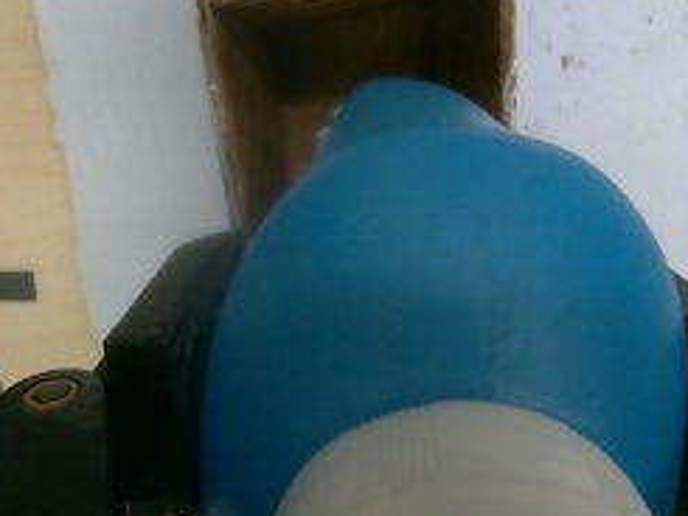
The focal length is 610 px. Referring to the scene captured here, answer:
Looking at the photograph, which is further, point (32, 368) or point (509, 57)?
point (32, 368)

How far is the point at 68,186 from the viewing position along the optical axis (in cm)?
37.9

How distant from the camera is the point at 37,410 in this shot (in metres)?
0.068

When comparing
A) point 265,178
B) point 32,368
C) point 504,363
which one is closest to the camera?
point 504,363

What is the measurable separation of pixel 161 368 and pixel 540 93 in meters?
0.337

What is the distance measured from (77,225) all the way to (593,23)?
1.107 feet

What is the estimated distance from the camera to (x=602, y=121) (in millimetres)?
364

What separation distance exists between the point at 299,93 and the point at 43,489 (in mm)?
324

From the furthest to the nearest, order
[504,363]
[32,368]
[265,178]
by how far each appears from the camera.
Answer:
[32,368] → [265,178] → [504,363]

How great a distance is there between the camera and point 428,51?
344 millimetres

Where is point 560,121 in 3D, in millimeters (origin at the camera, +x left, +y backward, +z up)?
(-130, -364, 82)

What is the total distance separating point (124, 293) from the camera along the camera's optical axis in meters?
0.402

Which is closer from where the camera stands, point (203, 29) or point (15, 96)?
point (203, 29)

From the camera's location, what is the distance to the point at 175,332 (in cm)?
7.6

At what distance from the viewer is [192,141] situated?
369 millimetres

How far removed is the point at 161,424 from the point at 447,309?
38 mm

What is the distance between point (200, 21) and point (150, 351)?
147 mm

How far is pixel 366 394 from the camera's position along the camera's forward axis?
0.207 feet

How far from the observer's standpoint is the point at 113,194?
0.380 m

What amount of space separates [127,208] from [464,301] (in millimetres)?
353

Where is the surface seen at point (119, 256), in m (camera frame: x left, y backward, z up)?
(0.145, -0.394, 0.001)

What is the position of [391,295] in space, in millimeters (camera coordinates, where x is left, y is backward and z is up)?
(-5, -65, -4)

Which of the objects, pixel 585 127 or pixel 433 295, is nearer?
pixel 433 295
